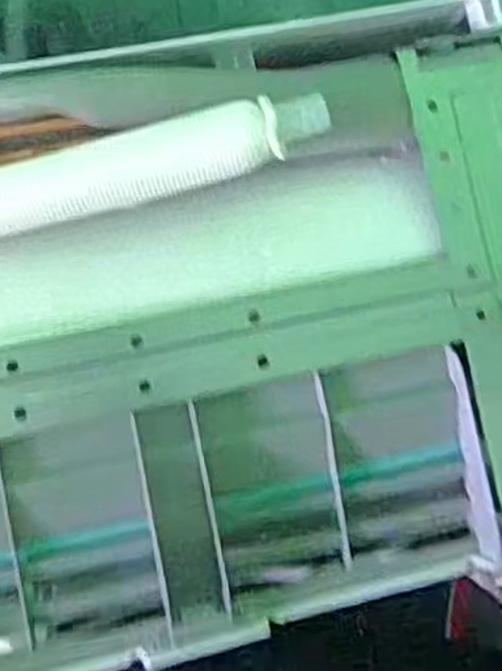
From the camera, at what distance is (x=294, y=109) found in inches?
14.05

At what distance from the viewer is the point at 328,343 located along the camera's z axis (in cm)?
40.0

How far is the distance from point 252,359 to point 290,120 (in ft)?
0.35

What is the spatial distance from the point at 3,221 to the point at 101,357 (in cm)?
7.3

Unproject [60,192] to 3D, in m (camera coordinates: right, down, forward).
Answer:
(-0.081, -0.061, 0.359)

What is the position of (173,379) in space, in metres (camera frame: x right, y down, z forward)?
(-0.035, 0.018, 0.385)

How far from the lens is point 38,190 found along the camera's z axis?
357 mm

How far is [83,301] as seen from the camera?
375 mm

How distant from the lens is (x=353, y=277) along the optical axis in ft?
1.33

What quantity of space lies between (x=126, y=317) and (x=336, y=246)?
0.343 ft

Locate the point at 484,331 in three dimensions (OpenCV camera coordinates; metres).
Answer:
(0.108, -0.004, 0.413)

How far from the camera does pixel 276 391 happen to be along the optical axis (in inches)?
16.77

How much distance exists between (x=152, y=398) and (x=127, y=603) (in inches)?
3.56

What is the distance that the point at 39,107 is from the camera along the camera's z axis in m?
0.38

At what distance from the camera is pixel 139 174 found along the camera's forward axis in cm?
35.9

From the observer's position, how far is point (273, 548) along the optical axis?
436 millimetres
